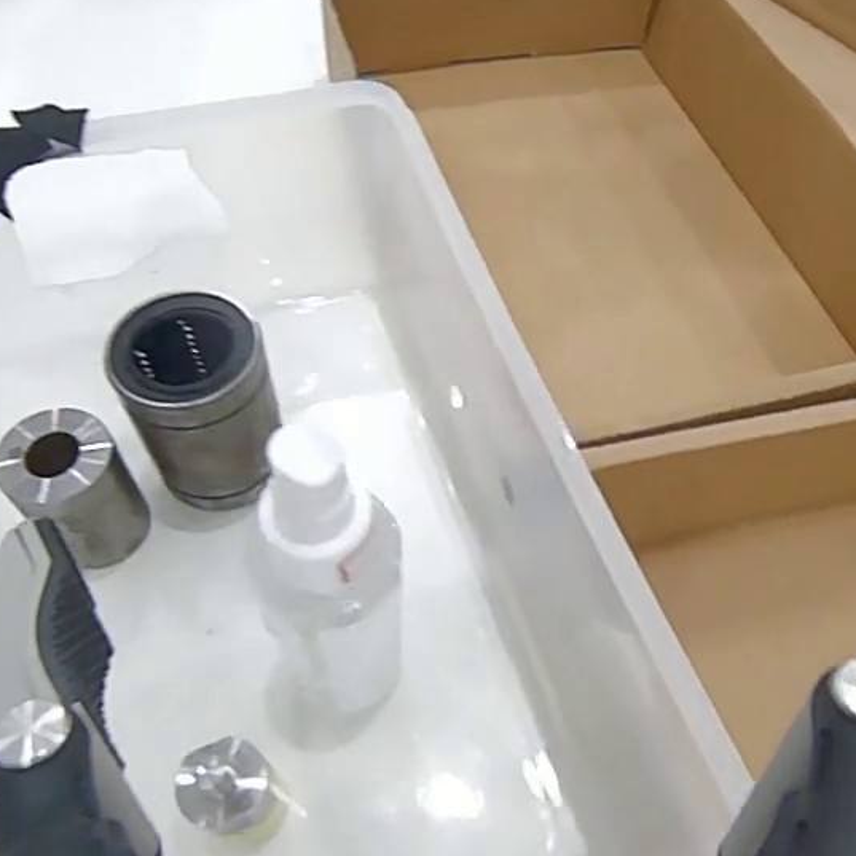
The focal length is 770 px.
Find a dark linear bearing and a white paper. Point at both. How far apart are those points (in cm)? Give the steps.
Dark linear bearing: pixel (195, 396), depth ≈ 24.3 cm
White paper: pixel (102, 209), depth ≈ 28.4 cm
Difference across the image ≈ 9.1 cm
Depth difference = 28.4 - 24.3 = 4.1 cm
Distance = √(difference across the image² + depth difference²) = √(9.1² + 4.1²) = 10.0 cm
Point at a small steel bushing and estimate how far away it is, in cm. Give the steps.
Position in the image: (69, 488)
Edges: (17, 424), (139, 546)
Span in pixels = √((139 - 17)² + (546 - 424)²) = 173 px
Physical span ≈ 5.9 cm
Distance from the camera = focal length × physical span / span in pixels = 770 × 5.9 / 173 = 26.3 cm
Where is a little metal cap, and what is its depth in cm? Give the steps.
Position in the image: (228, 781)
Edges: (210, 743), (240, 832)
Span in pixels = √((240 - 210)² + (832 - 743)²) = 94 px
Physical span ≈ 2.6 cm
Distance from the camera = focal length × physical span / span in pixels = 770 × 2.6 / 94 = 21.3 cm
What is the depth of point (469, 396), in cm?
27.4
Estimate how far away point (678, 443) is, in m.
0.25
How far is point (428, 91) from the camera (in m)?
0.45
